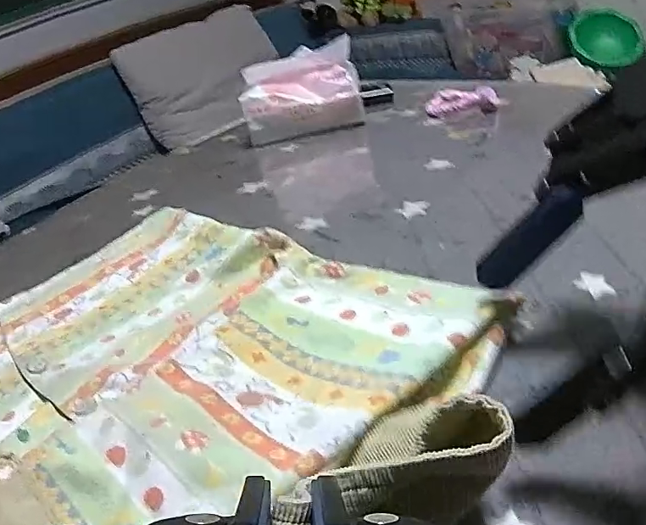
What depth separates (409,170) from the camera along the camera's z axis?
491mm

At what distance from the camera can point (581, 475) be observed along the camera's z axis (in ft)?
0.645

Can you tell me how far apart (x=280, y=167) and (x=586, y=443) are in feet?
1.339

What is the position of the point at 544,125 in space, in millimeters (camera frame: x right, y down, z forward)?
(196, -124, 531)

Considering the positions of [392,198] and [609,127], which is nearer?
[609,127]

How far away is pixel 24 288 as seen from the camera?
0.455 meters

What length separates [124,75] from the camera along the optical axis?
6.448 feet

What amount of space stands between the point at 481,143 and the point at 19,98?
175.5cm

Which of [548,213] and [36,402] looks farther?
[36,402]

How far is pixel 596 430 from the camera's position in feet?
0.703

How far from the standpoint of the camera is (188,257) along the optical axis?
0.416m

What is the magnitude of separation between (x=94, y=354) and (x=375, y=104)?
476 millimetres

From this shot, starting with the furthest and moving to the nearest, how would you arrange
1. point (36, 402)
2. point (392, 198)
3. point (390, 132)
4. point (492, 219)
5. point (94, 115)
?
point (94, 115) > point (390, 132) > point (392, 198) > point (492, 219) > point (36, 402)

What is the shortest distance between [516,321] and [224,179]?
356 mm

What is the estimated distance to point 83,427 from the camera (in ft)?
0.791

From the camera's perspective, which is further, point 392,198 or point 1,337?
point 392,198

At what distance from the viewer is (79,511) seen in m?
0.206

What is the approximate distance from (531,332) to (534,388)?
40mm

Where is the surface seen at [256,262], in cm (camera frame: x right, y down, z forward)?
(-4.0, 0.0, 37.8)

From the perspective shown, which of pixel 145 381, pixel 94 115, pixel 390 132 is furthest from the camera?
pixel 94 115

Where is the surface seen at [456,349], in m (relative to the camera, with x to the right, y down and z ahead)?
(0.053, 0.033, 0.245)

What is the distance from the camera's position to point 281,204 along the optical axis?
1.562 ft

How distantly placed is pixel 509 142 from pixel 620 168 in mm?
304
